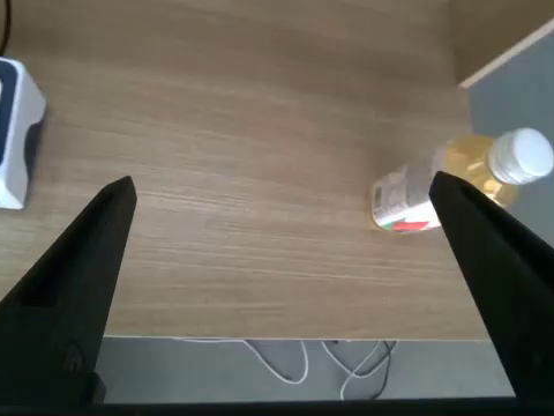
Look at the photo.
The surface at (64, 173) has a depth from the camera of 33 cm.
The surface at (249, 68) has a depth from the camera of 43 cm.
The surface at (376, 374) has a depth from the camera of 119 cm.
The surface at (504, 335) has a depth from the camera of 9 cm.
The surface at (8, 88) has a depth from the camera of 28 cm.
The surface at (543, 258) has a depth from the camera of 9 cm.
